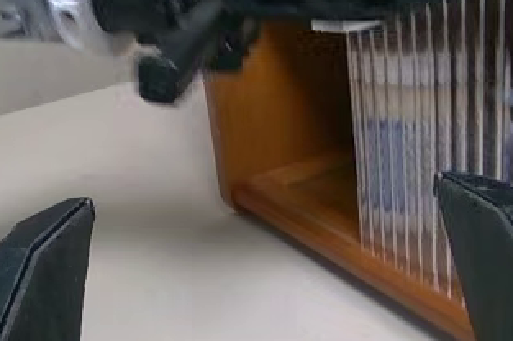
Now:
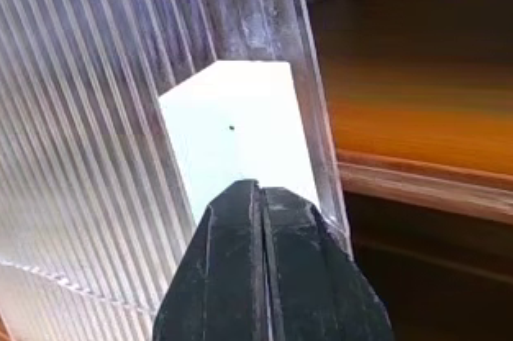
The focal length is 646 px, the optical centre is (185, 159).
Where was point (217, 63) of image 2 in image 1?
out of view
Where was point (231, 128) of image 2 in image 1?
out of view
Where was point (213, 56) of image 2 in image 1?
out of view
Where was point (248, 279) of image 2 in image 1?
on the gripper
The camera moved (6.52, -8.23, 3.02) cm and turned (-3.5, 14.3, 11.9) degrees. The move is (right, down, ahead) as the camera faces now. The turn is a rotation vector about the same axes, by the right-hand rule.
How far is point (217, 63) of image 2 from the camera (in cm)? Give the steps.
In image 1: out of view, so can't triangulate
Depth ≈ 12.6 cm
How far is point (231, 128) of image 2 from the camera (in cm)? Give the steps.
In image 1: out of view, so can't triangulate
Depth ≈ 11.2 cm
